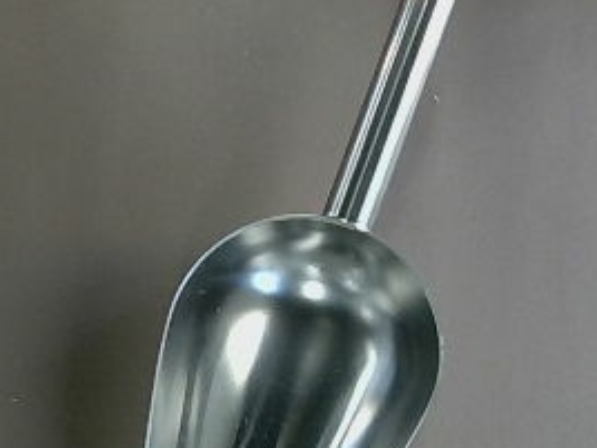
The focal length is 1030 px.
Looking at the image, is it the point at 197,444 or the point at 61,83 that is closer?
the point at 197,444

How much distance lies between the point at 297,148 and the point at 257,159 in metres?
0.02

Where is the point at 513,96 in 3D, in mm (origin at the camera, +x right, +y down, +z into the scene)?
(85, -50, 422)

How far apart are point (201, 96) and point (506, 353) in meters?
0.16

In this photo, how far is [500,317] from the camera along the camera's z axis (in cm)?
40.3

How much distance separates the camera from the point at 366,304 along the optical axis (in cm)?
36.9

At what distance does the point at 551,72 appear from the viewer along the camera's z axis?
1.395ft

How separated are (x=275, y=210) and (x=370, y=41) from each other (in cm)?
7.9

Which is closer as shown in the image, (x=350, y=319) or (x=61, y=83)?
(x=350, y=319)

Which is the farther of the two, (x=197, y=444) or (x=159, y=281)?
(x=159, y=281)

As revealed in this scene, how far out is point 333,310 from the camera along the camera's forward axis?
0.37 m

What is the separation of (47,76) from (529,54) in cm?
19.2

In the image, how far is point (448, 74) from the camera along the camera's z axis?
1.388ft

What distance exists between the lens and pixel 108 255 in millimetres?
399

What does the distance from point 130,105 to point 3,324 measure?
3.93 inches

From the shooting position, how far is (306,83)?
1.374 feet

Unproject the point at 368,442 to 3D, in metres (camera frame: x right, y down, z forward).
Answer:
(0.025, 0.078, 0.363)

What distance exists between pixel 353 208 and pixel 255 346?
0.202ft

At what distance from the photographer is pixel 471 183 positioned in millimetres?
414

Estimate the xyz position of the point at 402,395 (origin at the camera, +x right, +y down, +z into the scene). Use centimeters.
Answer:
(3.7, 6.1, 36.3)

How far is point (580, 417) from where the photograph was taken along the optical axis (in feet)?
1.30
